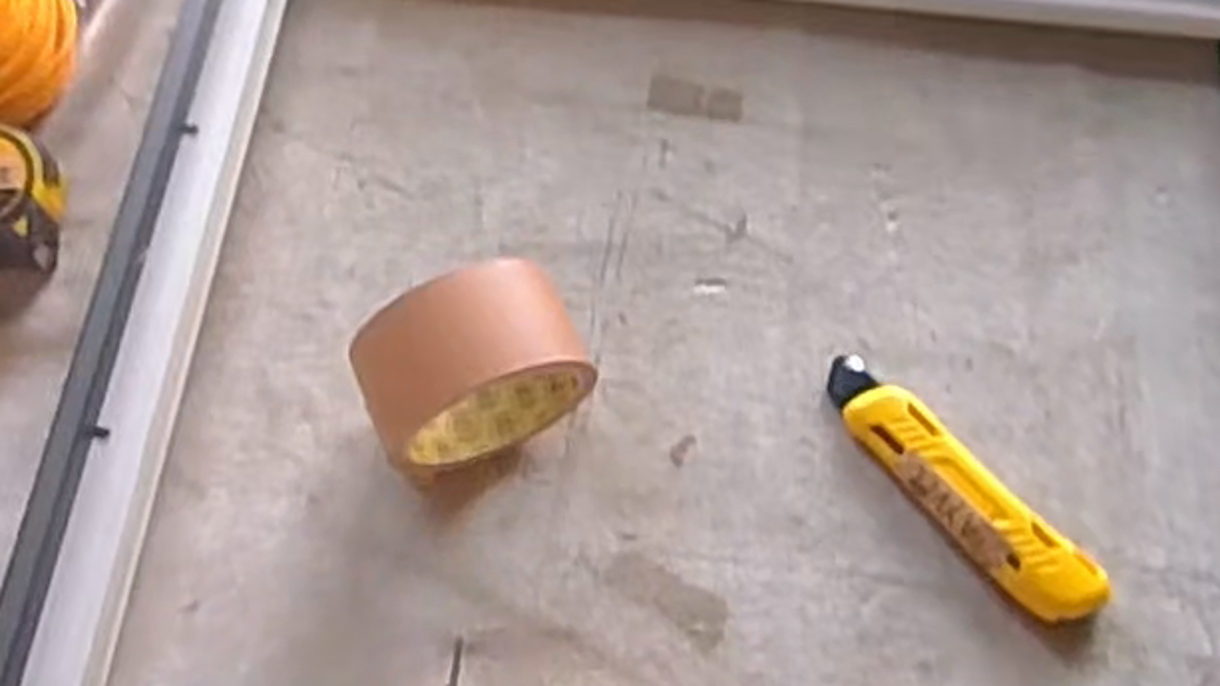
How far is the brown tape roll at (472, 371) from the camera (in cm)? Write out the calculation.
Opposite edges: (368, 418), (570, 317)
Real span ≈ 9.6 cm
Span in the image = √((570 − 368)² + (418 − 317)²) = 226 px
Focal length ≈ 1180 px
Distance = focal length × real span / span in the image = 1180 × 9.6 / 226 = 50.1 cm
